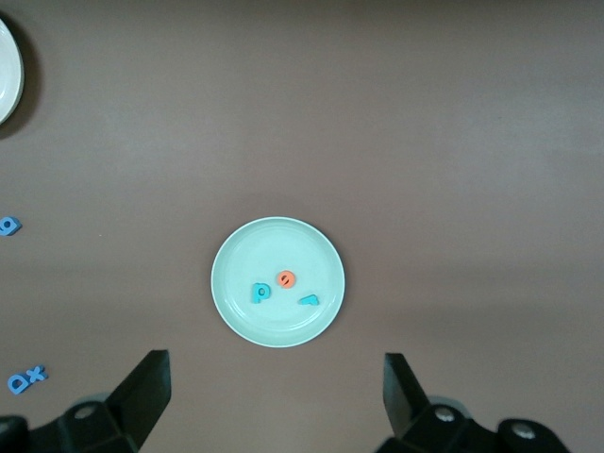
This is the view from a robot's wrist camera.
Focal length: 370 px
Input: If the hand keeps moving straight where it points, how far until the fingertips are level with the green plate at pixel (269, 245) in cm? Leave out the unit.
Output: 39.0
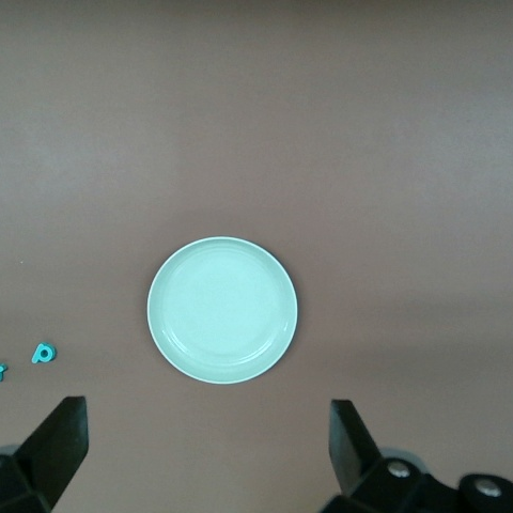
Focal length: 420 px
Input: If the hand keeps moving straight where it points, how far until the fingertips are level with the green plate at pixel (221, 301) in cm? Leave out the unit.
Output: 39.6
